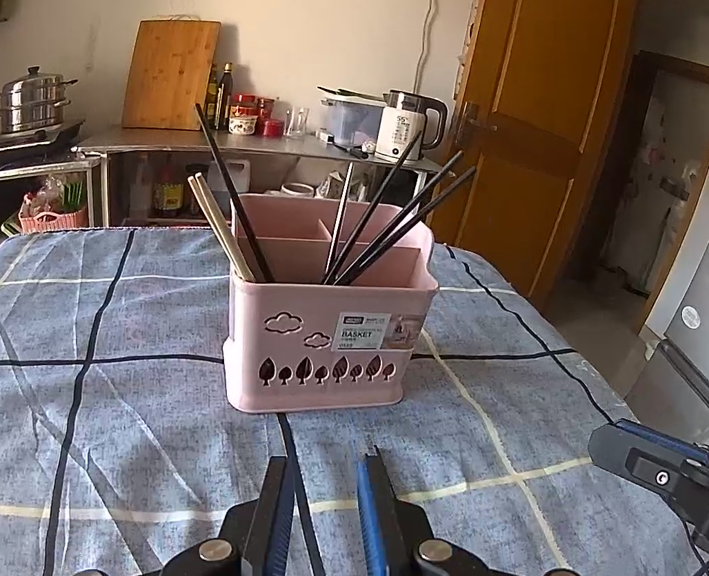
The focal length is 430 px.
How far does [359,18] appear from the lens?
146.8 centimetres

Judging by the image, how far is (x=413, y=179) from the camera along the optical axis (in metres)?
1.50

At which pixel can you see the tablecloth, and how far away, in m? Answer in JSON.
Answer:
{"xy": [25, 429], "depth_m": 0.231}

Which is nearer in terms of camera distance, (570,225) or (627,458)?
(627,458)

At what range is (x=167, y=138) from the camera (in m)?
1.22

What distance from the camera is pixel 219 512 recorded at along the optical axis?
0.23 metres

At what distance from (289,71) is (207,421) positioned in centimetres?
156.1

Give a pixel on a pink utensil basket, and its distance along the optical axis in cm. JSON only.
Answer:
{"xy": [328, 332], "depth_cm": 29.9}

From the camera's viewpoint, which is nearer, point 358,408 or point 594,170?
point 358,408

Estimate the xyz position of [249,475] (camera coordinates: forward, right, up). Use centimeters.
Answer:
(25.3, -6.9, -12.2)

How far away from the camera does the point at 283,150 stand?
1263 millimetres

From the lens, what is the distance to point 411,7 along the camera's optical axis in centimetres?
148.8

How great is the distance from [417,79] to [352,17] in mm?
385

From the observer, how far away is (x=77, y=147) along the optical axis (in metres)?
1.00

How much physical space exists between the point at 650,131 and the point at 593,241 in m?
1.14

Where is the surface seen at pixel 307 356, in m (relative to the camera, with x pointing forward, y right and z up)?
(0.305, -0.034, -0.050)

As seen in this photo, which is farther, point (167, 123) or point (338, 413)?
point (167, 123)

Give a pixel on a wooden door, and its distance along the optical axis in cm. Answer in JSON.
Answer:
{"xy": [535, 105], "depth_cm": 145.5}

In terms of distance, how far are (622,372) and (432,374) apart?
7.154ft

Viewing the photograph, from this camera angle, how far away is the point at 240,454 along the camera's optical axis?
26.5 cm
